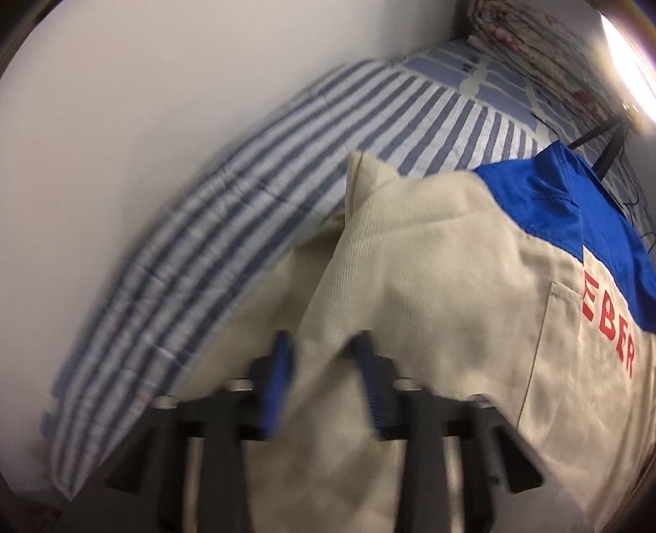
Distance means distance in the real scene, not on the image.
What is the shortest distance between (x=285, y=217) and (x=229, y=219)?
47 mm

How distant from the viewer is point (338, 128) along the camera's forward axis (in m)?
0.231

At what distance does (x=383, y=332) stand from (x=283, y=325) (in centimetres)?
6.3

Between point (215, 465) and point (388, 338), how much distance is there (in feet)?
0.349

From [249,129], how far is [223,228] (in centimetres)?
10.5

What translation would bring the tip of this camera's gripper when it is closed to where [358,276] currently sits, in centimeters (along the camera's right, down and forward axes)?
(1.8, -3.4, 0.2)

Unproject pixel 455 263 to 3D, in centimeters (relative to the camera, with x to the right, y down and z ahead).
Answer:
(8.4, -0.5, 14.4)

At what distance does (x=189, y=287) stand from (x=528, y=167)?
1.178 ft

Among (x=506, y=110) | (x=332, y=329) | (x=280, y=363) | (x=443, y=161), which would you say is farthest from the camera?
(x=506, y=110)

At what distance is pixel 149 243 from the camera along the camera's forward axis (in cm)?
18.4

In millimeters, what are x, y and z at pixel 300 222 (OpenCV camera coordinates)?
(-17, -37, 189)

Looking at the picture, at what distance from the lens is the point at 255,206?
0.641 feet

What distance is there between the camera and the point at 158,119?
125 millimetres

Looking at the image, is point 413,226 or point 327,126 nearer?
point 413,226

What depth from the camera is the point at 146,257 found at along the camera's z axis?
182 millimetres

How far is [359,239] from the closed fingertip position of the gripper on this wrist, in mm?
58

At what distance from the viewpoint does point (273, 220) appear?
0.190 meters

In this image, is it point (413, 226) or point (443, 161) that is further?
point (443, 161)

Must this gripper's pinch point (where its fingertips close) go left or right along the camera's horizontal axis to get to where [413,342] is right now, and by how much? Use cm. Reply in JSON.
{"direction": "right", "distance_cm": 4.9}

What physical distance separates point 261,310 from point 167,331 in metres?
0.079

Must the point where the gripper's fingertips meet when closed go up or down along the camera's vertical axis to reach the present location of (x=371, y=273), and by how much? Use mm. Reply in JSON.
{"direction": "up", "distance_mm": 36}

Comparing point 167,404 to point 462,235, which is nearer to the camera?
point 167,404

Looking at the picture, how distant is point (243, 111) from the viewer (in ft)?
0.611

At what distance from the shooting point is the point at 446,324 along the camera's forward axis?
0.133 m

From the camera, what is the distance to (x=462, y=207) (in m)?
0.160

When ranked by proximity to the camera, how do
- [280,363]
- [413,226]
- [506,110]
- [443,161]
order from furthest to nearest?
[506,110] → [443,161] → [413,226] → [280,363]

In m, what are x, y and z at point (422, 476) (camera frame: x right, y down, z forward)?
(0.023, 0.047, 0.040)
